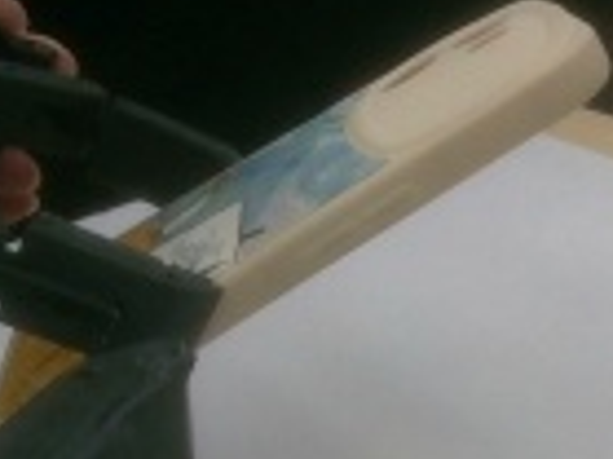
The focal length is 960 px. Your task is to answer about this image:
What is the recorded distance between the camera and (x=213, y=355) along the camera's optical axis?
0.418m

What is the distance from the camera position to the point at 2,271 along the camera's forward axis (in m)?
0.195

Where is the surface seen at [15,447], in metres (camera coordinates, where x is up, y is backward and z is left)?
(-0.017, -0.079, 0.022)

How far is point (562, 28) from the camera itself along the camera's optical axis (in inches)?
8.54

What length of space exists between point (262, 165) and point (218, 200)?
15 millimetres

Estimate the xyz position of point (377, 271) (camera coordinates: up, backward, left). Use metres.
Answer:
(-0.020, -0.463, -0.035)

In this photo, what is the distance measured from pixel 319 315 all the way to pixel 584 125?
0.315 meters

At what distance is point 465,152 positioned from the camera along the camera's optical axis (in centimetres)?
20.3

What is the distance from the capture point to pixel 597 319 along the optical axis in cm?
40.0

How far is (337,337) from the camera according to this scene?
0.416 metres

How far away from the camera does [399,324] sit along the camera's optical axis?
41.9 cm

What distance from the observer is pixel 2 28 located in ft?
0.932

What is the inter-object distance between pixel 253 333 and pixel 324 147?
0.199 m

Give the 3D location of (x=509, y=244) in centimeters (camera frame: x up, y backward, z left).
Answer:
(-0.8, -47.1, -10.2)

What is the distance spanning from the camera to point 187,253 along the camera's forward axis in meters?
0.239
